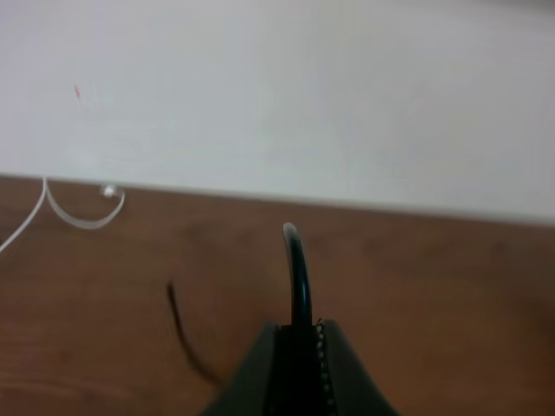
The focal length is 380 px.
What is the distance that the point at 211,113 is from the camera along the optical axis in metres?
0.571

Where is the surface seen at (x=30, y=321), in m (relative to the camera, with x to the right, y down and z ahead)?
(-0.295, 0.136, 0.465)

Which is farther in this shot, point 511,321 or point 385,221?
point 385,221

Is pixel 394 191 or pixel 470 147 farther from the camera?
pixel 394 191

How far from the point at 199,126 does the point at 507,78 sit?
0.459 m

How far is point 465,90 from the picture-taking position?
0.533 metres

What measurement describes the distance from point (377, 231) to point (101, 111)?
47.2cm

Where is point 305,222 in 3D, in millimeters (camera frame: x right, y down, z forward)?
(48, 24, 630)

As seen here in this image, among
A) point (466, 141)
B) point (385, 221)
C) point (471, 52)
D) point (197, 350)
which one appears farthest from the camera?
point (385, 221)

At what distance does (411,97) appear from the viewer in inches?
21.42

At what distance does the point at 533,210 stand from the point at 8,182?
0.929m

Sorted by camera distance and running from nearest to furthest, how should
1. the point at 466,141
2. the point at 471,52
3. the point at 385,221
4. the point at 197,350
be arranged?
the point at 197,350 < the point at 471,52 < the point at 466,141 < the point at 385,221

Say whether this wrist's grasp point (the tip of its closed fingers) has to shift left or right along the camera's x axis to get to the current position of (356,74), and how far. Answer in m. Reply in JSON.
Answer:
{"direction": "right", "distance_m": 0.107}

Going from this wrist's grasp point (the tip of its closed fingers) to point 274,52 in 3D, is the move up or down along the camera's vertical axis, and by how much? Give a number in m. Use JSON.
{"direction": "up", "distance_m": 0.244}

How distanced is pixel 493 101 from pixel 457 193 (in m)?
0.178

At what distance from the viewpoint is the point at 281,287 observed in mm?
532

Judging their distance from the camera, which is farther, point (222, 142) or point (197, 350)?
point (222, 142)

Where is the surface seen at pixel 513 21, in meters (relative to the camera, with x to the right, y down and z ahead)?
(0.310, -0.245, 0.469)

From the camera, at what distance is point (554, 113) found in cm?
55.3

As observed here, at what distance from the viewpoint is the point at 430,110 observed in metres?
0.556

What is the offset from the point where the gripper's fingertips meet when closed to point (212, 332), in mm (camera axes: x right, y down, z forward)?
(-86, 121, 379)

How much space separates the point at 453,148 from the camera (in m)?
0.599

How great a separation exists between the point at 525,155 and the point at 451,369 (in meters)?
0.382

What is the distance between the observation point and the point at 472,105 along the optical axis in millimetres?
548

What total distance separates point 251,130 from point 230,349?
32.0 cm

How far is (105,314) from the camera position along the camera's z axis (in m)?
0.480

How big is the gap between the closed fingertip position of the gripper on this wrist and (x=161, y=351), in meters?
0.406
